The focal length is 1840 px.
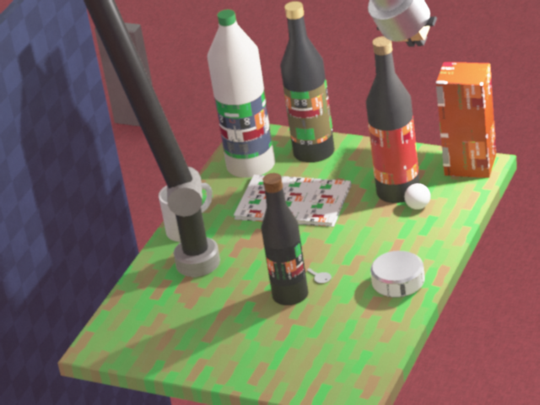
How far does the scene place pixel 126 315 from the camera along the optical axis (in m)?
2.995

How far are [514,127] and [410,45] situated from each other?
76.60 inches

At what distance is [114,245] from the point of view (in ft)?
12.008

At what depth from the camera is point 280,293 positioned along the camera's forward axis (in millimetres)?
2949

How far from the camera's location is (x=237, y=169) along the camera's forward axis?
326.5cm

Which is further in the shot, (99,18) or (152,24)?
(152,24)

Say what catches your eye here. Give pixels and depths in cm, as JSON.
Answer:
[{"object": "bottle", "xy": [240, 99], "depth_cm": 317.4}]

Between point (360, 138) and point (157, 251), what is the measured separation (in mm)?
454

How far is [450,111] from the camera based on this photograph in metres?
3.111

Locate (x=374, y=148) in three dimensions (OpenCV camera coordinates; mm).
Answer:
(176, -92, 3103)

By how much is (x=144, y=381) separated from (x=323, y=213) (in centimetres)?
47.3

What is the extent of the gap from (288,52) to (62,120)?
0.488m

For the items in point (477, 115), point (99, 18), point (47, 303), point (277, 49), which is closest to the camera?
point (99, 18)

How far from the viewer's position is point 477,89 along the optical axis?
3069 mm

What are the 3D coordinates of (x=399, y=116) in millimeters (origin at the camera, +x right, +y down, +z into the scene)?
(215, -144, 3049)

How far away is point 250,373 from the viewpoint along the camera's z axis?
283.8 cm

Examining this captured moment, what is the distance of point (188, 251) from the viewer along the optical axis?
3040 mm

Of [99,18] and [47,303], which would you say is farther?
[47,303]
